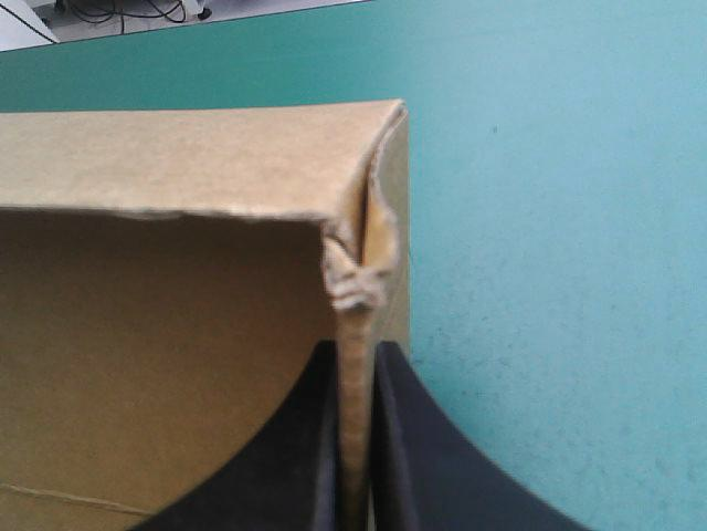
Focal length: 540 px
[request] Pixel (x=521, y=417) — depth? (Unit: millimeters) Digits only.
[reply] 236
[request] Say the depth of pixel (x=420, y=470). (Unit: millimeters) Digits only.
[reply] 73
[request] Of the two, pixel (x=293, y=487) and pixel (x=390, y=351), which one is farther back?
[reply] pixel (x=390, y=351)
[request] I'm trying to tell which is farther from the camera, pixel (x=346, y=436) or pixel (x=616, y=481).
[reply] pixel (x=616, y=481)
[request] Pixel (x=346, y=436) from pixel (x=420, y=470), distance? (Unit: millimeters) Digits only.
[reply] 19
